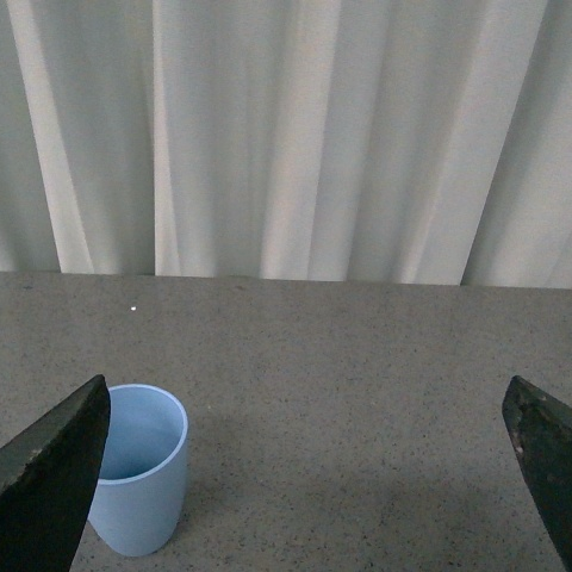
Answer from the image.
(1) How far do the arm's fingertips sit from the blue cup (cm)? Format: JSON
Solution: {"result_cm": 23.8}
